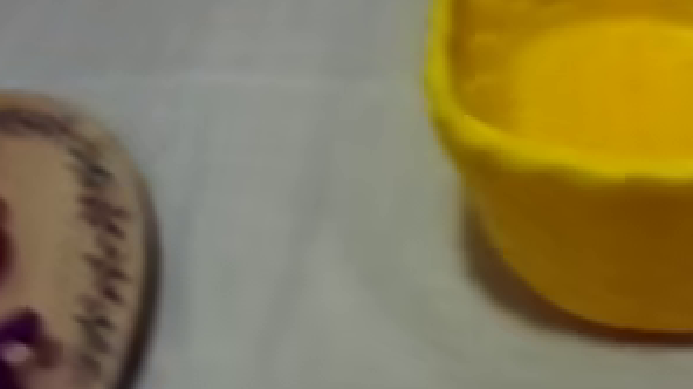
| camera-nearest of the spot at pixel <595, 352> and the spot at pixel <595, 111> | the spot at pixel <595, 352> |
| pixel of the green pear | not in this picture |
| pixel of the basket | <687, 66> |
